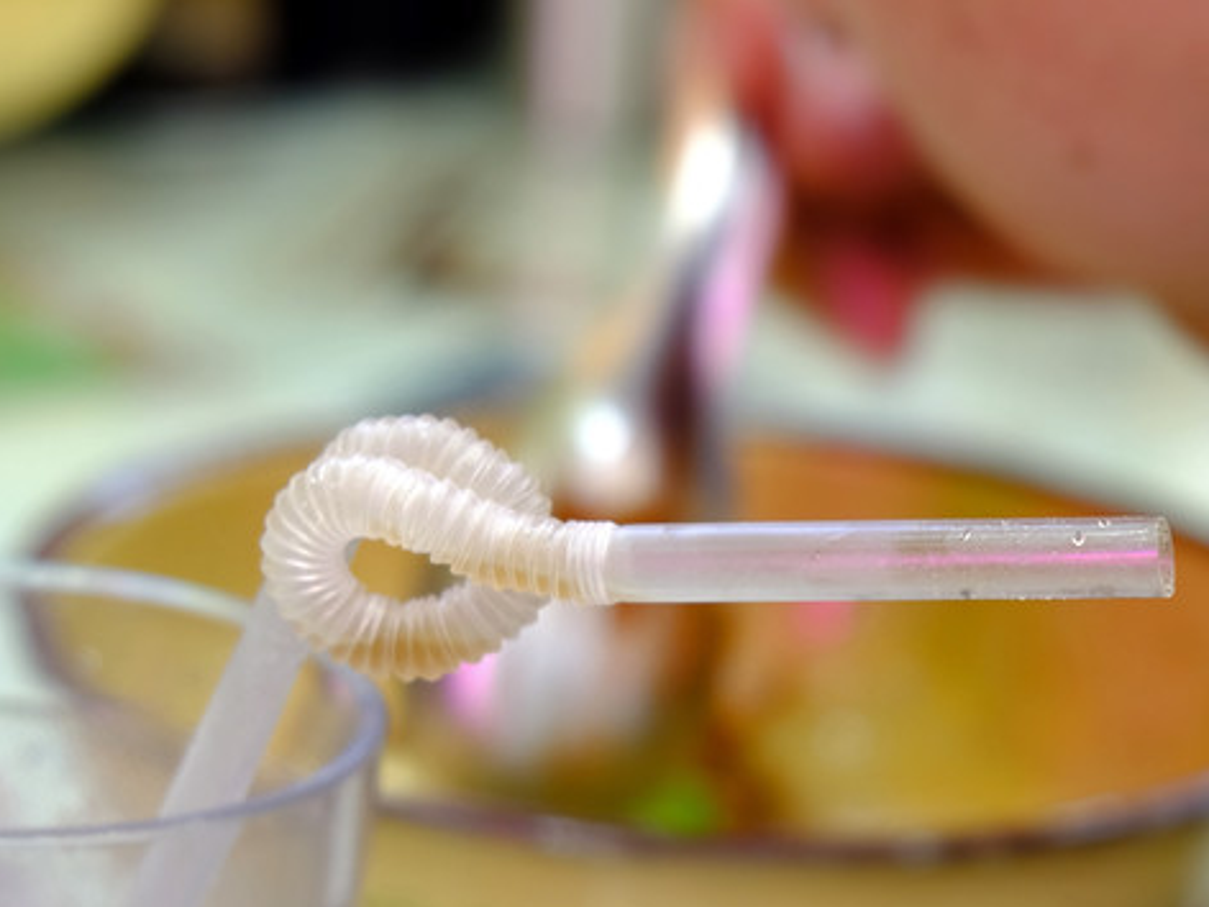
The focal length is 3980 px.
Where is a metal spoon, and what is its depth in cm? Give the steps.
Location: (628, 467)
Edges: (539, 805), (733, 119)
Span in the image = sqrt((733 - 539)**2 + (805 - 119)**2) = 713 px
Actual span ~ 10.6 cm
Depth = focal length * actual span / span in the image = 3980 * 10.6 / 713 = 59.2 cm
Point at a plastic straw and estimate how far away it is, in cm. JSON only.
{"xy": [178, 874], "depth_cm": 35.8}
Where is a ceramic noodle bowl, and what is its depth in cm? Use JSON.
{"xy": [818, 857], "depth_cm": 46.0}
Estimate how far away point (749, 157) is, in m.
0.667
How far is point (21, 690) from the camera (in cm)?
39.2
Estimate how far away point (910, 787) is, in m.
0.606
